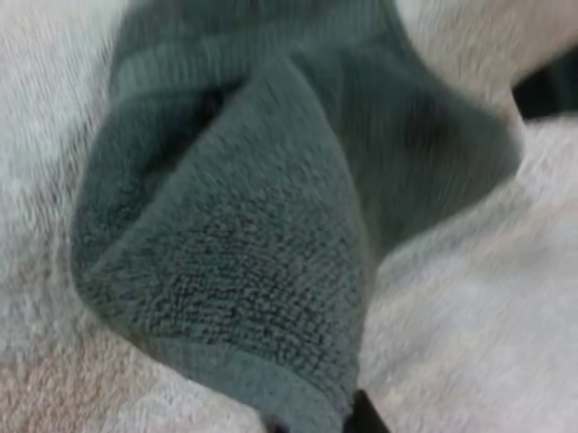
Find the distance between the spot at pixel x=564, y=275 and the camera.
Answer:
approximately 0.35 m
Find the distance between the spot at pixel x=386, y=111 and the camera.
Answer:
approximately 0.21 m
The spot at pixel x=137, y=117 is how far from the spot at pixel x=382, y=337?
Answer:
approximately 0.18 m
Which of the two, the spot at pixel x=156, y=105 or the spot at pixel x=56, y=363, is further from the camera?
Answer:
the spot at pixel x=56, y=363
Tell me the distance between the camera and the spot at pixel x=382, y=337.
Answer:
approximately 0.29 m
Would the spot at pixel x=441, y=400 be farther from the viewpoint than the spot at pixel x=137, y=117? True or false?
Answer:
true
